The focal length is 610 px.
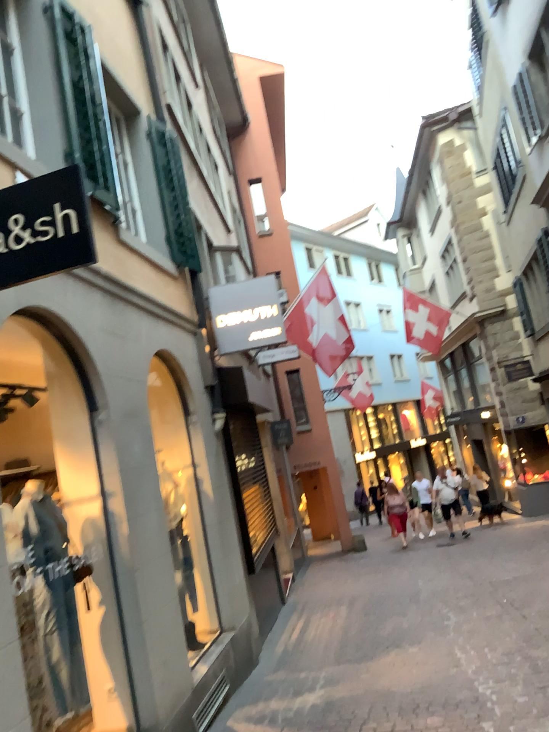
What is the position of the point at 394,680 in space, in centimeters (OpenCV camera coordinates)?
(90, 240, 455)

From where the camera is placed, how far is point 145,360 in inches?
193

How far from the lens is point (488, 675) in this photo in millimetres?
4387

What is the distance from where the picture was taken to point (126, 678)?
383 cm

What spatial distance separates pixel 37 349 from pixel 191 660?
251 centimetres

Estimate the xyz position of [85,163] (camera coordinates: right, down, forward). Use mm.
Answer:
(-1363, -1419, 4449)

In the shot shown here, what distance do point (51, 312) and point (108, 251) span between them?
1072 mm

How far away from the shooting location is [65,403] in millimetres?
4090

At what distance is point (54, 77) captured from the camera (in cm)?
441

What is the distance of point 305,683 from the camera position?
191 inches

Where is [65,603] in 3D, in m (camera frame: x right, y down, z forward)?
(-1.17, 1.39, 3.46)

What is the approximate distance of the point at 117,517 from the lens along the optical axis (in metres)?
3.94

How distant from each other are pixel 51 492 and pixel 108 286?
148 cm

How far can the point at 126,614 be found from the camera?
3.85 metres

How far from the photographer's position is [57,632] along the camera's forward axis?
11.1 ft
